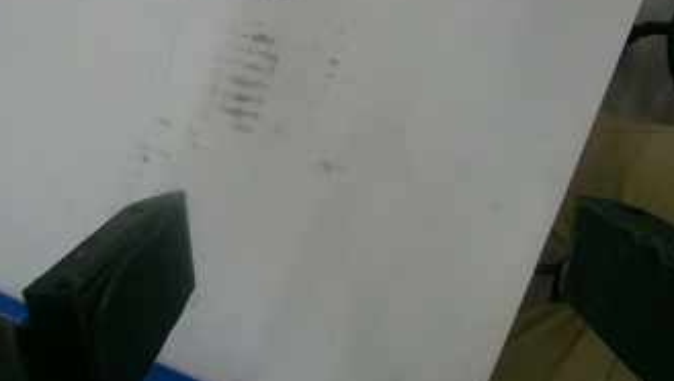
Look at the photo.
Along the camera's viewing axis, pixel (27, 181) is 34.1 centimetres out.
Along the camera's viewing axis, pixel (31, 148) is 33.9 centimetres out.
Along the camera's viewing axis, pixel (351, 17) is 31.4 centimetres out.
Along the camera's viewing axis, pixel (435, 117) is 31.4 centimetres out.
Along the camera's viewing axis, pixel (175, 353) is 33.7 centimetres out.
